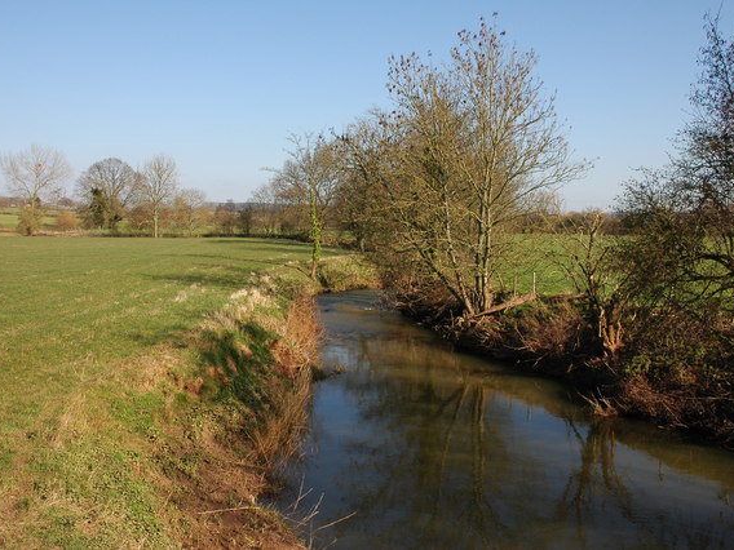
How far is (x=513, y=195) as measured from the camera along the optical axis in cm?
1975

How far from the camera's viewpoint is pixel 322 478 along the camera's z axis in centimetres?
957

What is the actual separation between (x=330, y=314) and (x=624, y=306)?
13979 millimetres

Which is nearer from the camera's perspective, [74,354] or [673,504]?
[673,504]

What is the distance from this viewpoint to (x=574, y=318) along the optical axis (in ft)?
53.2

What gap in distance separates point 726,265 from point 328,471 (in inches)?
342

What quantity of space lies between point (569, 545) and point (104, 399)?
7412 millimetres

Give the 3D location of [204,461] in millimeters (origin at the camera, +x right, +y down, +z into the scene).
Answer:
(-2517, 2899, 8548)

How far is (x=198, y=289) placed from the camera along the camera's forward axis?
21.9m

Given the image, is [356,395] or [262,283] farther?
[262,283]

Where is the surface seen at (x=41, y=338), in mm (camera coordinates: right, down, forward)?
(-7110, 1399, 12124)

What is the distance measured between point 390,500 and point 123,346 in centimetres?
658

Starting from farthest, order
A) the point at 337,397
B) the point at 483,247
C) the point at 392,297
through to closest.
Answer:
the point at 392,297 → the point at 483,247 → the point at 337,397

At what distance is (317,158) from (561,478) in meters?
49.2

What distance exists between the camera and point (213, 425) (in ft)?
31.9

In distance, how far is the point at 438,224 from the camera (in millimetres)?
19917

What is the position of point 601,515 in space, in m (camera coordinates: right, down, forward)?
(3.71, 3.81, 8.56)

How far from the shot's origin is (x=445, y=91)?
19.6 m

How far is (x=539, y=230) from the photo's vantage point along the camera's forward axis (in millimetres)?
18690

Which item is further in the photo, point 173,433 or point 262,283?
point 262,283

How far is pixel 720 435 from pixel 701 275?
3.36 meters

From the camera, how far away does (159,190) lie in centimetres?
7985

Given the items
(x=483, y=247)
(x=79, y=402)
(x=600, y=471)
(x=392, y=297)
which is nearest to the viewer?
(x=79, y=402)
